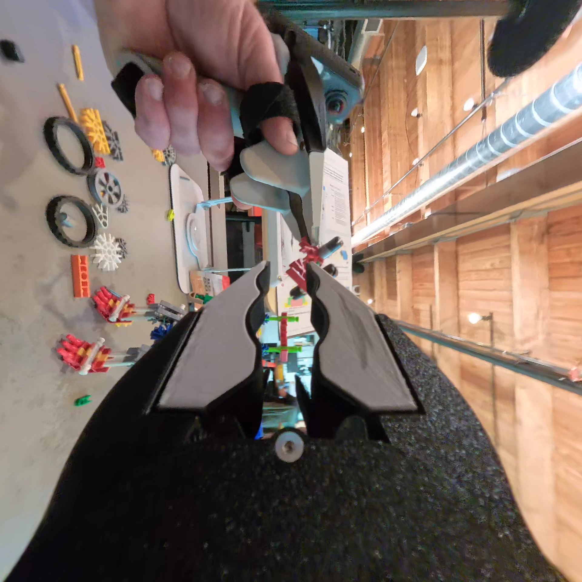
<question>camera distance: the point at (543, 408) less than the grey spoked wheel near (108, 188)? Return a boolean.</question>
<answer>False</answer>
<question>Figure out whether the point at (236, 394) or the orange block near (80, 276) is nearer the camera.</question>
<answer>point at (236, 394)</answer>
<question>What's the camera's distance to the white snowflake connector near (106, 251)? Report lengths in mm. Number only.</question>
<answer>249</answer>
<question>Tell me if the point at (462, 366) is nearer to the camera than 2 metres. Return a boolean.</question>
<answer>False</answer>
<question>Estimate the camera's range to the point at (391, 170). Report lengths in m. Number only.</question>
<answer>4.832</answer>
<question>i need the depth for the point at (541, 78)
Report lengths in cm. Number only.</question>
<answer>227.7</answer>
